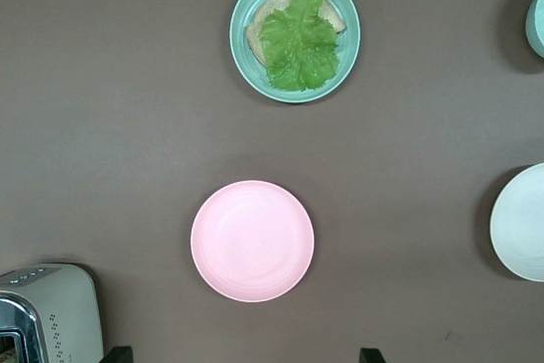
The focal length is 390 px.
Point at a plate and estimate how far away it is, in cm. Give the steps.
Position in the image: (252, 231)
Edges: (191, 241), (313, 241)
Apparent span = 313 - 191 = 122 px
Physical span ~ 20.0 cm
Depth = focal length * physical span / apparent span = 390 * 20.0 / 122 = 63.9 cm
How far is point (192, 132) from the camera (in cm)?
62.6
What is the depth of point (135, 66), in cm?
61.1
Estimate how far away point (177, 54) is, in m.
0.609
